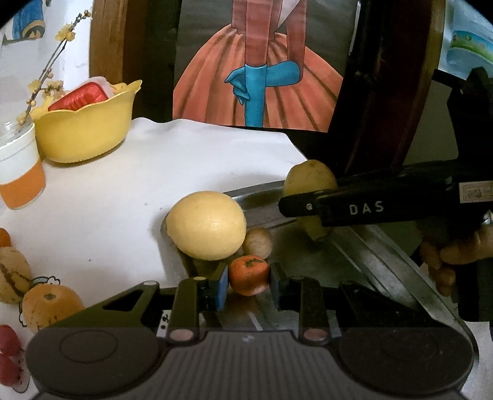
To slide the metal tray @ (364, 262) away from the centre of the photo, which side of it should I push, left or right?
1: left
2: right
1
Splitting the photo down the middle, which half would be safe to throw away if the part of the metal tray @ (364, 262) is needed, left or right?
1: right
2: left
2
